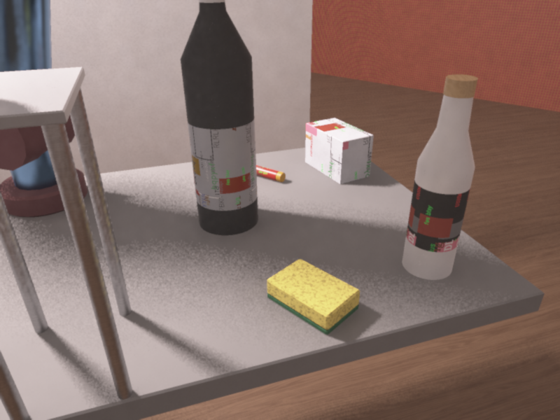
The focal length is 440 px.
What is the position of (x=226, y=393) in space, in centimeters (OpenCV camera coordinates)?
(-5.1, 17.4, 41.6)

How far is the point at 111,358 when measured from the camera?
1.177ft

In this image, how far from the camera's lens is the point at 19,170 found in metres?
0.655

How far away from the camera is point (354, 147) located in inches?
29.02

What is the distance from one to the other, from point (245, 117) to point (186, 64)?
9.4 centimetres

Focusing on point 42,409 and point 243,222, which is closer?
point 42,409

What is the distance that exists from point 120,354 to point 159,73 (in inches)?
30.51

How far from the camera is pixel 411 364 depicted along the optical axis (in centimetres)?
127.4

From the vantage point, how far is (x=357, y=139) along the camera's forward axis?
2.404 feet

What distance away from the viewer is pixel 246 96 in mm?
541

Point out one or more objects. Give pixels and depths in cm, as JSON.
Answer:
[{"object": "sponge", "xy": [313, 295], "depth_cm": 46.1}, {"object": "box", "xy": [339, 150], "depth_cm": 73.4}, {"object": "marker", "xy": [270, 173], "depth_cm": 76.6}, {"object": "bottle", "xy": [220, 122], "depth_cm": 53.7}]

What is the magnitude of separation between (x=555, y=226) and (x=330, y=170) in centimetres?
162.8

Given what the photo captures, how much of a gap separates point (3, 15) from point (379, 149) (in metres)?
2.439

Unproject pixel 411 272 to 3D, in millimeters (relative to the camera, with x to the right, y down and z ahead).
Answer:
(160, 77, 535)

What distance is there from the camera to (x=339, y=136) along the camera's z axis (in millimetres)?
740

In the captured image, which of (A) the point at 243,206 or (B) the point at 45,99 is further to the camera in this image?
(A) the point at 243,206

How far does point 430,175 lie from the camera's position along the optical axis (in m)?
0.469

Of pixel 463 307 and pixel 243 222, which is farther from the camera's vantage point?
pixel 243 222
